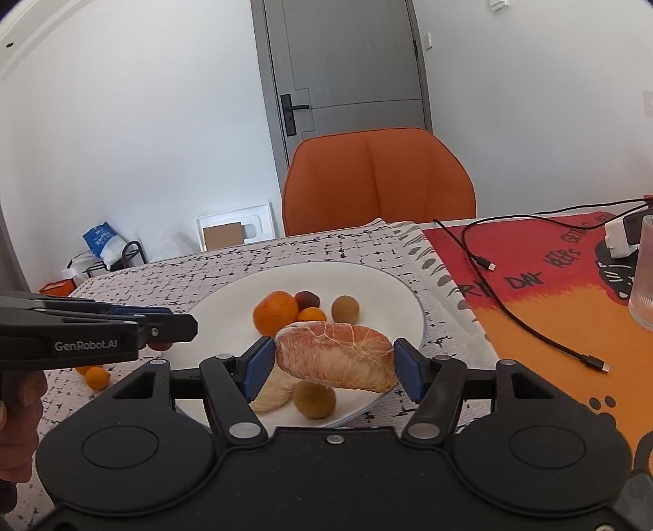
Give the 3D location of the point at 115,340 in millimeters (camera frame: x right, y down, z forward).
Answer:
(-103, 33, 113)

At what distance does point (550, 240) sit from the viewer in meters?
0.378

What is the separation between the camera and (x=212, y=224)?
1678 mm

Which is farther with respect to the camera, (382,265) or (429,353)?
(382,265)

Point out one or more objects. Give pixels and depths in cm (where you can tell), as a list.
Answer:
- peeled pink pomelo segment (336, 360): 13.5 cm
- small orange fruit (97, 377): 21.3 cm
- pale segment (274, 392): 19.3 cm
- brown fruit (315, 399): 17.2 cm
- dark fruit (307, 300): 26.9 cm
- black cable (504, 308)

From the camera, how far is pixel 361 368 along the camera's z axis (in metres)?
0.135

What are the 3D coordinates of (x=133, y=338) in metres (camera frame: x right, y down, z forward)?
(-0.099, 0.034, 0.123)

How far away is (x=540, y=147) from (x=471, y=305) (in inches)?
29.43

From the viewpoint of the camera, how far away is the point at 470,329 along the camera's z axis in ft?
0.739

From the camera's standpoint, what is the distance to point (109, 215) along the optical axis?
162.2cm

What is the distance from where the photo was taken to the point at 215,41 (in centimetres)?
124.5

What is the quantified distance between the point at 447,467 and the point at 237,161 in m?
1.745

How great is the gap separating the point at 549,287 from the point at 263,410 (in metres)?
0.311

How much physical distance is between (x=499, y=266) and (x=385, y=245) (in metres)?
0.155

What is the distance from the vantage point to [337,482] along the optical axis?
0.043 m

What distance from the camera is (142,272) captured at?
0.473 meters

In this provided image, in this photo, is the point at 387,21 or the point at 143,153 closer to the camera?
the point at 387,21

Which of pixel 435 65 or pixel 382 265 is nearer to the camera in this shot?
pixel 382 265
